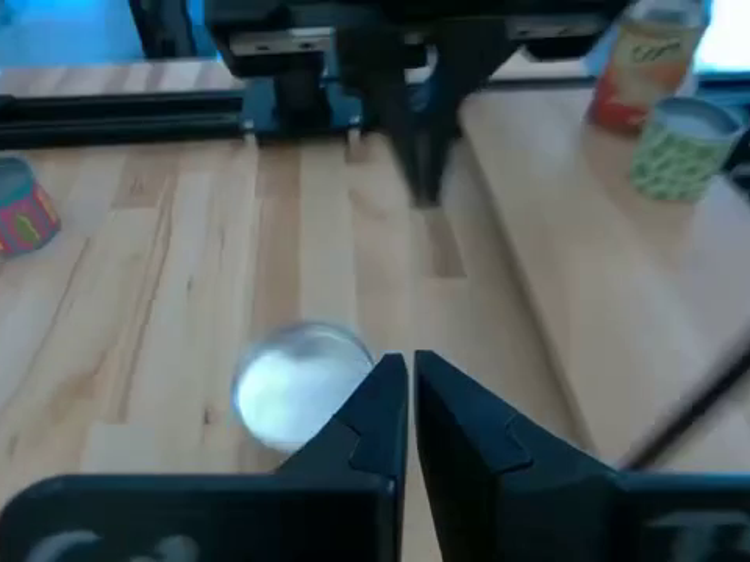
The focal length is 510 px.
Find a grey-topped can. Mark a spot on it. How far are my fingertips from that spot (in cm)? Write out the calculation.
Where the fingertips would meet: at (406, 374), depth ~ 11.0 cm
Grey-topped can: at (692, 131), depth ~ 36.9 cm
Ahead = object depth - fingertip depth = 36.9 - 11.0 = 25.9 cm
Right of the fingertips ~ 23.5 cm
Down from the fingertips ~ -13.3 cm
Total distance = sqrt(ahead**2 + right**2 + down**2) = sqrt(25.9**2 + 23.5**2 + (-13.3)**2) = 37.4 cm
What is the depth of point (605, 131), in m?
0.466
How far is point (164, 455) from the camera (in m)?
0.309
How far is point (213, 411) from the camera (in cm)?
32.8
